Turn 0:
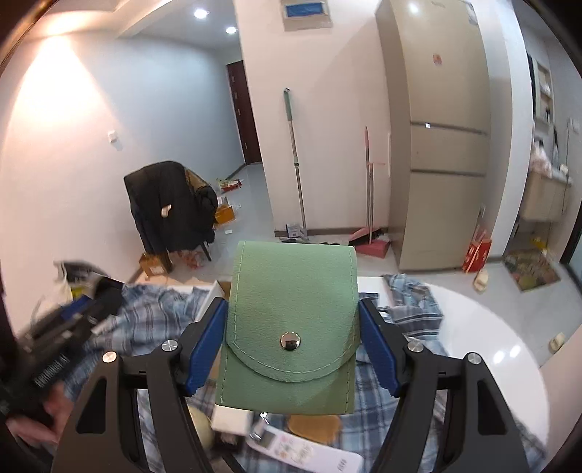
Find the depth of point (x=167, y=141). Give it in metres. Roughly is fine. Around 2.1 metres
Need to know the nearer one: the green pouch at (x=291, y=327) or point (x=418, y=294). The green pouch at (x=291, y=327)
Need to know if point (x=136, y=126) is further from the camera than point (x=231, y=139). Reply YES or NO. NO
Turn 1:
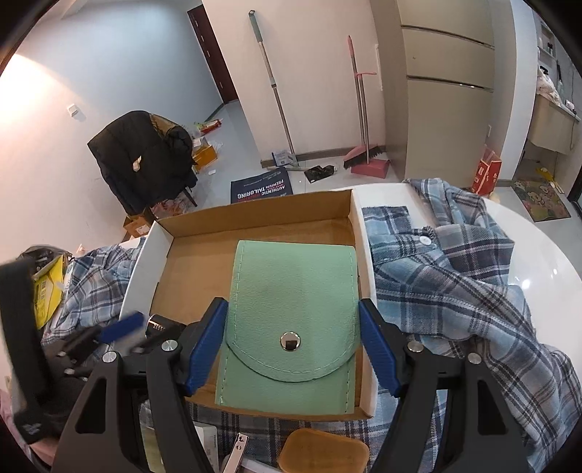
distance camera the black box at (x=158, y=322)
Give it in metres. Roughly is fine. Around 0.2 metres
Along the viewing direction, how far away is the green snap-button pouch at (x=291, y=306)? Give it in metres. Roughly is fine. Around 0.1 metres
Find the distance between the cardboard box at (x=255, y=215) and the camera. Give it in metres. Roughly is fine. Around 0.2 metres
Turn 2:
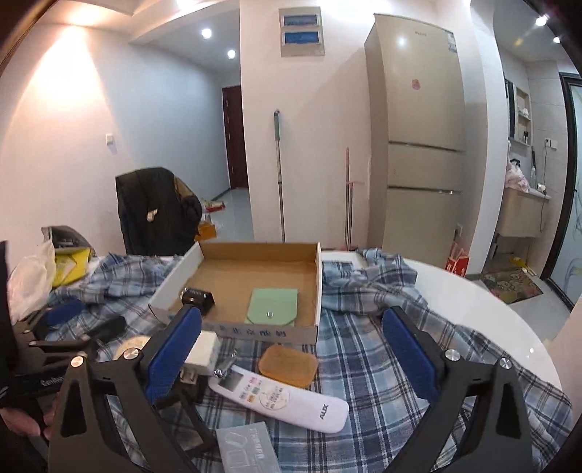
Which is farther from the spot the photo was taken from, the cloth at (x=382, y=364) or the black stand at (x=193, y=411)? The cloth
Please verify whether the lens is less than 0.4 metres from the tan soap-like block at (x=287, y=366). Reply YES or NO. YES
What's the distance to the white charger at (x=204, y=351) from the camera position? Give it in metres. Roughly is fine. Around 0.2 metres
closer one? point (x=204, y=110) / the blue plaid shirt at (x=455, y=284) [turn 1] The blue plaid shirt at (x=455, y=284)
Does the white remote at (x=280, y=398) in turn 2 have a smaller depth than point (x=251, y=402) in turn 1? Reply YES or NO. NO
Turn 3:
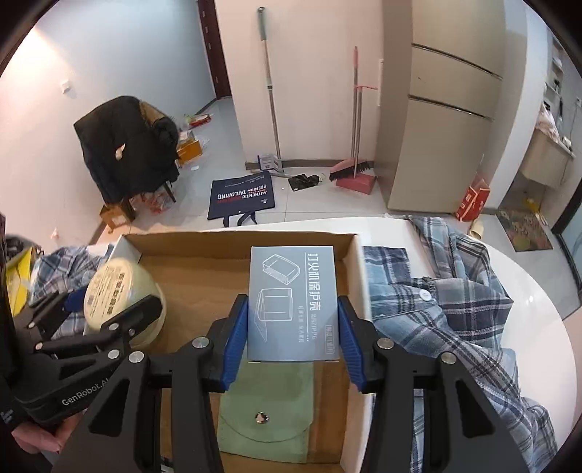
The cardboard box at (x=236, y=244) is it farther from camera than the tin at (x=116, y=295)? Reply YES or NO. YES
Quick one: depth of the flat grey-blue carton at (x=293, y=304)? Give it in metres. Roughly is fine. Around 0.1 metres
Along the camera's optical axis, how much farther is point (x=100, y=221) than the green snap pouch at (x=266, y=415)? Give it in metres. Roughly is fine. Around 1.3 metres
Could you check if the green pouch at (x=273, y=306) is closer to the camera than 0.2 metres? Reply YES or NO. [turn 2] NO
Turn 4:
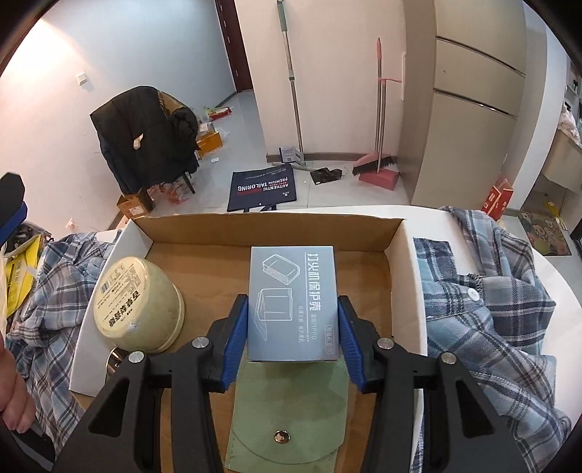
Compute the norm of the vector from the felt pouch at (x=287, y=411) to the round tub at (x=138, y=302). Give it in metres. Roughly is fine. Around 0.1 metres
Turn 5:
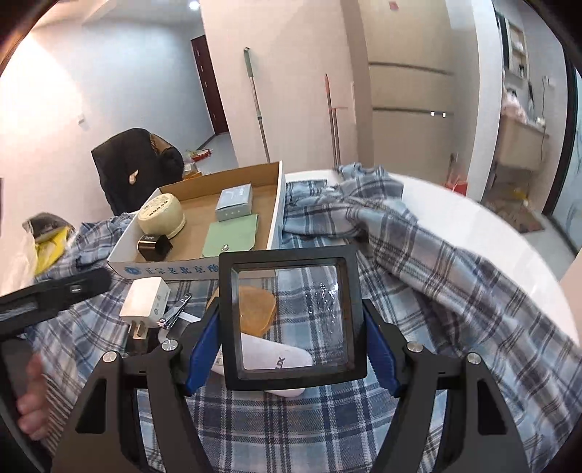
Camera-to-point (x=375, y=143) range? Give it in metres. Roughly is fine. Around 1.1 metres
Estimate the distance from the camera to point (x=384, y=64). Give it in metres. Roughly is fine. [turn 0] Around 1.0 metres
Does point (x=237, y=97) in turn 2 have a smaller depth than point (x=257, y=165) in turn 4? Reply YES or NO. NO
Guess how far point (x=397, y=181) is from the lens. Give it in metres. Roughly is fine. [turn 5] Around 0.3 metres
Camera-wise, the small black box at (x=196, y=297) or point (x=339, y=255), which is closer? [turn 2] The small black box at (x=196, y=297)
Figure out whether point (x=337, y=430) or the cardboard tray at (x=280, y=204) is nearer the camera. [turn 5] Point (x=337, y=430)
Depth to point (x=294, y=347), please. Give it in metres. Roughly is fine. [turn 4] Around 0.1 metres
